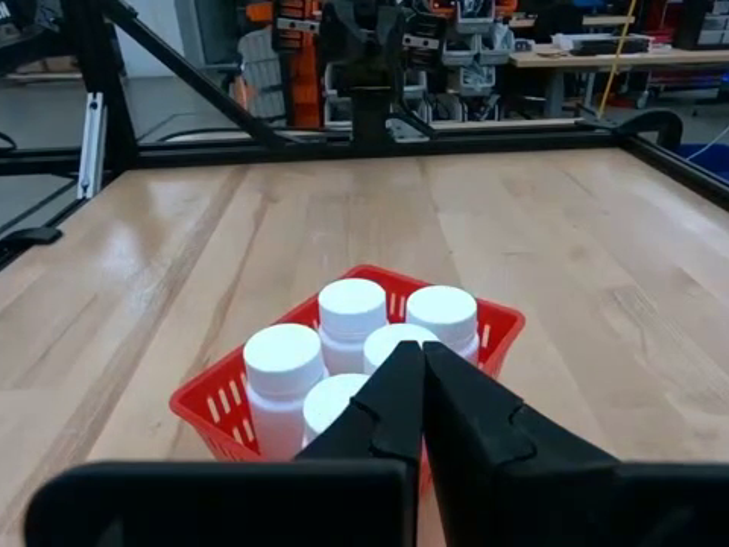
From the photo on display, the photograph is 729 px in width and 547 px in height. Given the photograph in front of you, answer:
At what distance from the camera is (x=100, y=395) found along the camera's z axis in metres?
0.31

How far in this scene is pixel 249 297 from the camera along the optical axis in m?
0.41

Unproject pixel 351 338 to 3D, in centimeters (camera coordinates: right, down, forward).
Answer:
(-0.6, 3.2, 24.7)

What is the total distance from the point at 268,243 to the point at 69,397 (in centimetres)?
23.0

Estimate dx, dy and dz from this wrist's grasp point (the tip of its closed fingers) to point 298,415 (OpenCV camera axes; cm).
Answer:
(-4.1, 4.2, 10.5)

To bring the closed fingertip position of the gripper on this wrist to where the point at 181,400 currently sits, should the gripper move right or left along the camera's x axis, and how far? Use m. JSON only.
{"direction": "left", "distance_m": 0.095}

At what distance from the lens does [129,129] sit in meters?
0.70

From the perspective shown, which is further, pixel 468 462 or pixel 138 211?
pixel 138 211

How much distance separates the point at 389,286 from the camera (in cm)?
31.0

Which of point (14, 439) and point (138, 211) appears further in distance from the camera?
point (138, 211)

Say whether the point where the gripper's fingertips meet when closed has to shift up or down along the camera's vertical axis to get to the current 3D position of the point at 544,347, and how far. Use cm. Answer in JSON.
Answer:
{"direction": "down", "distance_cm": 3.1}

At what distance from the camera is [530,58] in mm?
2167

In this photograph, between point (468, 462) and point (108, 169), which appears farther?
point (108, 169)

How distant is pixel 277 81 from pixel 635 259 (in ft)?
8.18

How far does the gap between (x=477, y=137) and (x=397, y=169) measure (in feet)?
0.48

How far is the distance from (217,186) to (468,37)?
1865 millimetres

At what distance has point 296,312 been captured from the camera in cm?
28.3

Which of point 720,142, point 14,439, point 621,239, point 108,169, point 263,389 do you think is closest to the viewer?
point 263,389

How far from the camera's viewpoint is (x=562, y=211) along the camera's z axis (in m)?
0.53

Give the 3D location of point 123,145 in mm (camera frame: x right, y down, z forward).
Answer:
(-343, -183, 702)

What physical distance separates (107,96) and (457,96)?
74.14 inches

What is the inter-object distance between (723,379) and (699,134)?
3.79 meters

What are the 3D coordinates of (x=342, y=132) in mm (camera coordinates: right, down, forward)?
(-34, -217, 759)

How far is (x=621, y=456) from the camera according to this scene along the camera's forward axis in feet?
0.83

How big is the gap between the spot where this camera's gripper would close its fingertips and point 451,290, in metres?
0.16

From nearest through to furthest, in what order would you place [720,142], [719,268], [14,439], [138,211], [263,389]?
[263,389] → [14,439] → [719,268] → [138,211] → [720,142]

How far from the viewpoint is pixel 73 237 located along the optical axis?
52.0 centimetres
